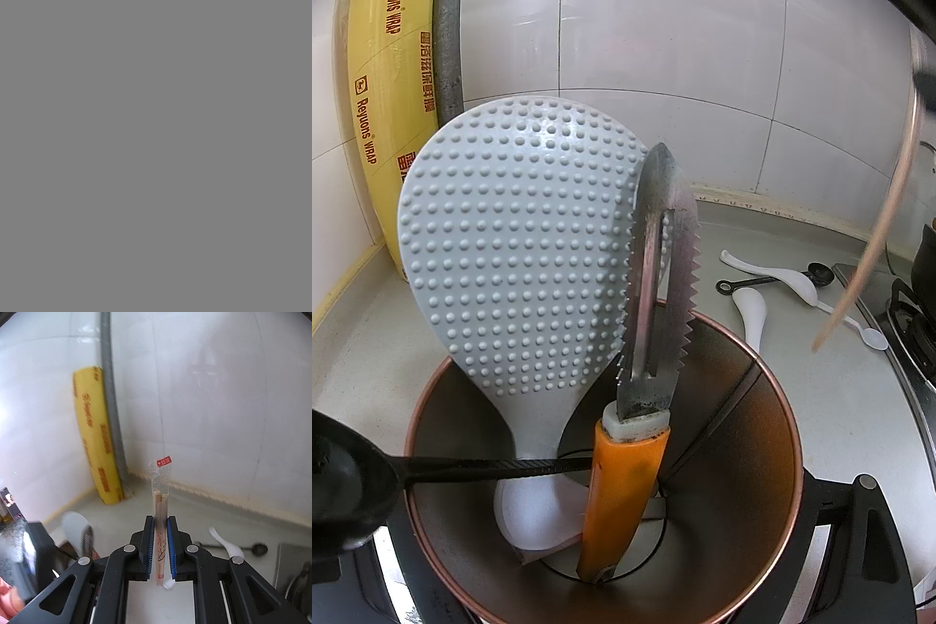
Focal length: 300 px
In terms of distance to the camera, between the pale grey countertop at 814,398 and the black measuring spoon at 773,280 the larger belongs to the black measuring spoon.
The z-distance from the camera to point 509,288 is 3 inches.
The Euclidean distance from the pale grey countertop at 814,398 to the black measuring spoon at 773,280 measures 8 inches.
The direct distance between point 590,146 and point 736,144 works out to 19 inches.
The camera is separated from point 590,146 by 3 inches.
